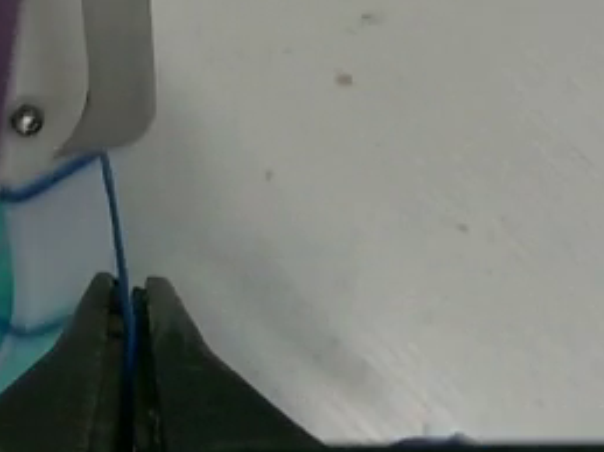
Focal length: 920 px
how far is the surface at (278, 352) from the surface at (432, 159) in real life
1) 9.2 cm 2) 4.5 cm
1
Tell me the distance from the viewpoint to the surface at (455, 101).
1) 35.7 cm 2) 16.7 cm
1
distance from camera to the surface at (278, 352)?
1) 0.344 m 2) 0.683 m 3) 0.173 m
1
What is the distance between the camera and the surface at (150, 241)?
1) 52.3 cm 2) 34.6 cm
2
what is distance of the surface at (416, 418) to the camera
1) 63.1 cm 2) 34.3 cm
2
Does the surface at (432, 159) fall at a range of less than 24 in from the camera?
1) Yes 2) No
1
